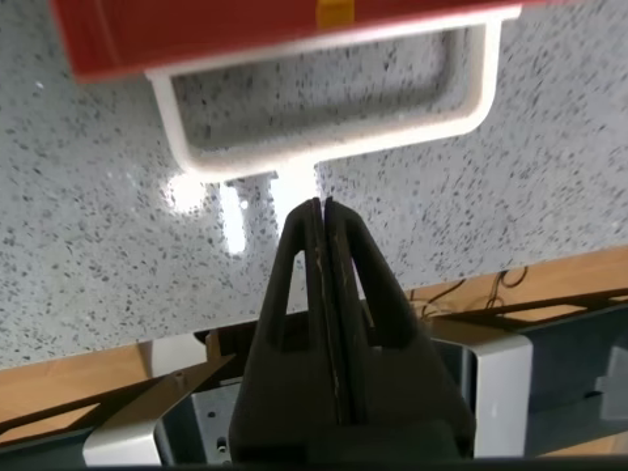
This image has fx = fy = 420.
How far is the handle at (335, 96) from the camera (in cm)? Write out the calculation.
Physical span: about 14.7 cm
Opposite edges: (165, 129), (497, 65)
Apparent span = sqrt((497 - 165)^2 + (129 - 65)^2) = 338 px
Depth = focal length * physical span / apparent span = 420 * 14.7 / 338 = 18.3 cm
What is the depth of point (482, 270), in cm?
27.8
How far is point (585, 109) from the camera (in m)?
0.244
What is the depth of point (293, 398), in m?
0.074
